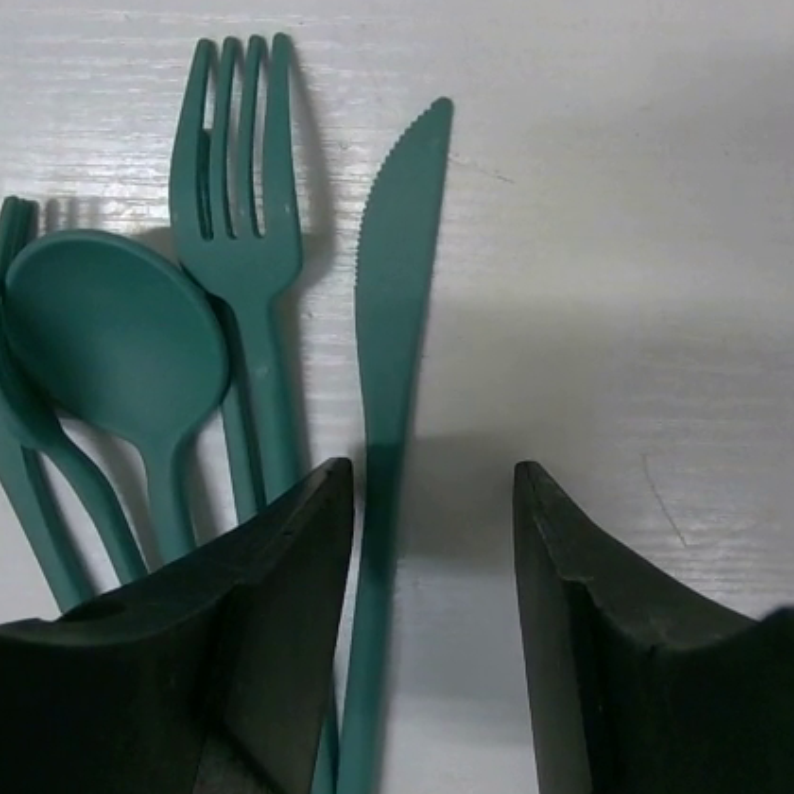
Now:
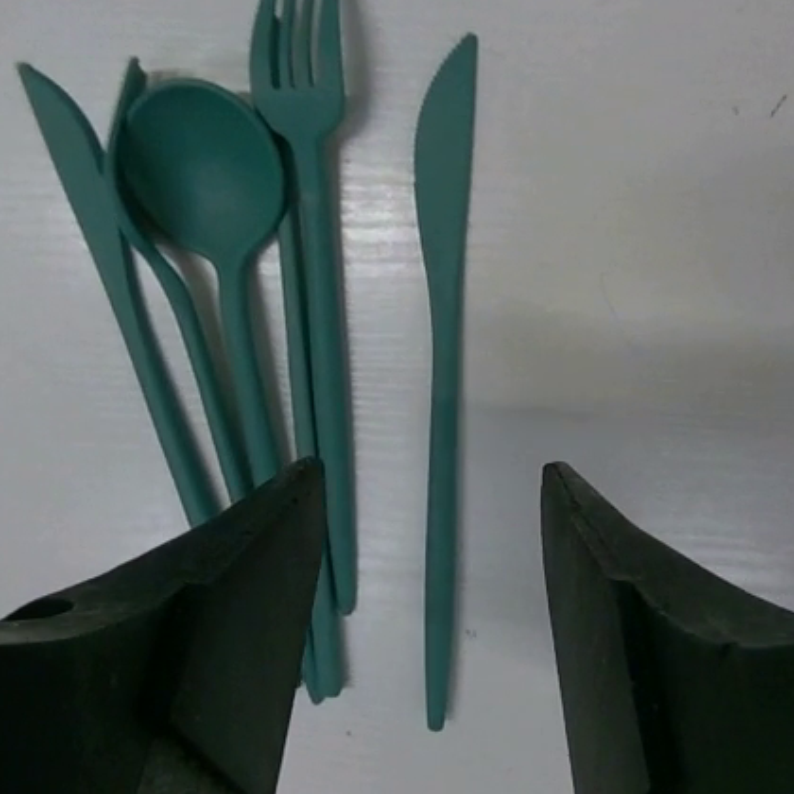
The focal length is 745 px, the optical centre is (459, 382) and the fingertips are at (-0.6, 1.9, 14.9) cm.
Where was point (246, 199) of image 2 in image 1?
[177, 373]
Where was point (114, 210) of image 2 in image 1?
[1, 379]
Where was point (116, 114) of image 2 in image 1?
out of view
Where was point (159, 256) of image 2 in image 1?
[66, 438]
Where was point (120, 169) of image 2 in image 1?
[3, 339]
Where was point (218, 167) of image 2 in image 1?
[137, 336]
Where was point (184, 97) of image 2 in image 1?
[84, 253]
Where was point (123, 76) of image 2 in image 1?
out of view
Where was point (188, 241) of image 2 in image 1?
[103, 421]
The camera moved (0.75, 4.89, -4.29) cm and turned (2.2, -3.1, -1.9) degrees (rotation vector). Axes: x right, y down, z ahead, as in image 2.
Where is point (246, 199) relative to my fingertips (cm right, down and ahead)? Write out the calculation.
Same point in image 1: (177, 373)
Lens distortion: small
With the camera's turn undone = (177, 373) rotated by (-2.2, 3.1, 1.9) degrees = (222, 393)
Shift in y = 393 - 199 = 194 px
Pixels from centre = 393 - 382 = 11 px
Depth = (focal length × move down - pixels from centre × move ahead) / shift = (745 × 4.89 - 11 × (-4.29)) / 194 = (3643.05 - (-47.19)) / 194 = 3690.24 / 194 = 19.0 cm
Right of the camera = (x - centre x) × depth / focal length = (246 - 459) × 19.0 / 745 = -5.4 cm
Down from the camera = (y - centre y) × depth / focal length = (199 - 382) × 19.0 / 745 = -4.7 cm
Offset = (right, down, depth) - fingertips = (-5.4, -4.7, 19.0) - (-0.6, 1.9, 14.9) = (-4.8, -6.6, 4.1) cm
Between the fingers? no
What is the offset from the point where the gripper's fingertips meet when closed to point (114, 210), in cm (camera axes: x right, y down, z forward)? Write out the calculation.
Same point in image 1: (1, 379)
Lens distortion: small
With the camera's turn undone = (1, 379) rotated by (-2.2, 3.1, 1.9) degrees = (55, 393)
Shift in y = 393 - 210 = 183 px
Pixels from centre = 393 - 382 = 11 px
Depth = (focal length × move down - pixels from centre × move ahead) / shift = (745 × 4.89 - 11 × (-4.29)) / 183 = (3643.05 - (-47.19)) / 183 = 3690.24 / 183 = 20.2 cm
Right of the camera = (x - centre x) × depth / focal length = (114 - 459) × 20.2 / 745 = -9.4 cm
Down from the camera = (y - centre y) × depth / focal length = (210 - 382) × 20.2 / 745 = -4.7 cm
Offset = (right, down, depth) - fingertips = (-9.4, -4.7, 20.2) - (-0.6, 1.9, 14.9) = (-8.8, -6.6, 5.3) cm
Between the fingers? no
